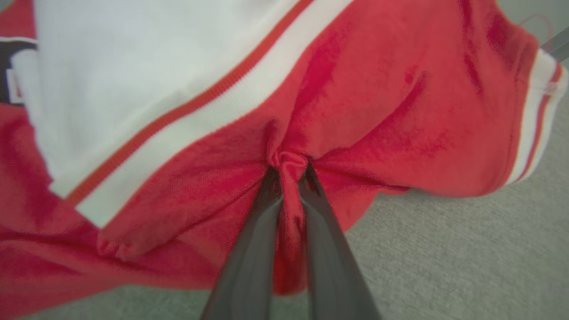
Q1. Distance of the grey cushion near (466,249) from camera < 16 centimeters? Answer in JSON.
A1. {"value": true}

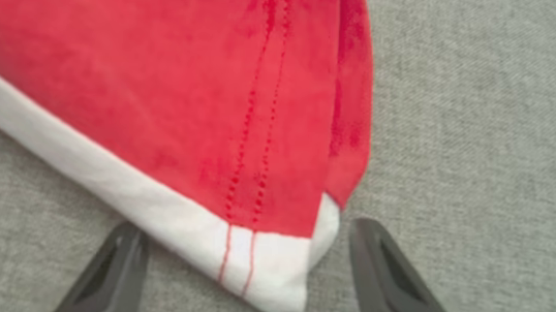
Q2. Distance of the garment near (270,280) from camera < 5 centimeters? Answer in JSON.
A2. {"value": false}

